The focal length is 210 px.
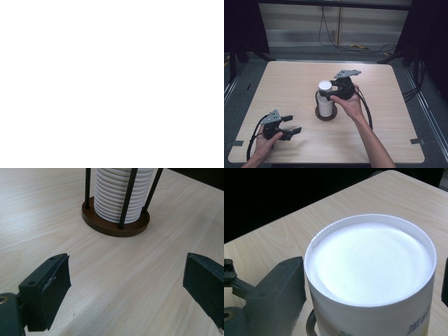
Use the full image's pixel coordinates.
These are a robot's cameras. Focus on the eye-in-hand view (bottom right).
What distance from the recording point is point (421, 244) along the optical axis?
0.10 meters

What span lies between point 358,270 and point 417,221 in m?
0.34

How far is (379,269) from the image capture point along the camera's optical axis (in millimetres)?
89

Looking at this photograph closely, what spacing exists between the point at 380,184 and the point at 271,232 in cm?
28.4

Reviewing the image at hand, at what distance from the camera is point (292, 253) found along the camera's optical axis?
1.275 ft

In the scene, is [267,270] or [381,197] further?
[381,197]

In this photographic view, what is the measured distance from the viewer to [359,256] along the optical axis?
0.10m

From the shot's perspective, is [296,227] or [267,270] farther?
[296,227]

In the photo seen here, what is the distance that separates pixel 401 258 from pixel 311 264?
0.133 ft

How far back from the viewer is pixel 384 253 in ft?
0.31

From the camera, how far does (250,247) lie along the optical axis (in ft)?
1.39

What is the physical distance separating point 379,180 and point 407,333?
0.50 metres

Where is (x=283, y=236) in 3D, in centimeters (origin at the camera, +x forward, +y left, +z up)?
(43.0, 10.4, 3.2)

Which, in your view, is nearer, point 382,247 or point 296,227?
point 382,247

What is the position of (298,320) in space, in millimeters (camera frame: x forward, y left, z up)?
(286, 50, -93)

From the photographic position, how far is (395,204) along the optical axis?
1.443 feet

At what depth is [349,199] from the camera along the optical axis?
486mm
